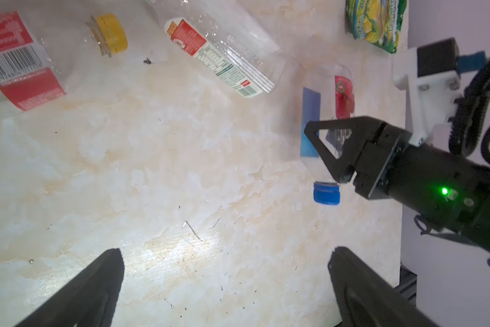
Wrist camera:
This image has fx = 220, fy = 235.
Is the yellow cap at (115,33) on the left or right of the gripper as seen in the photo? left
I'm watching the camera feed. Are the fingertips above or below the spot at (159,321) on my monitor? above
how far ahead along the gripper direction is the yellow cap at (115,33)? approx. 14 centimeters
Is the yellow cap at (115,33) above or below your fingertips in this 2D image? above
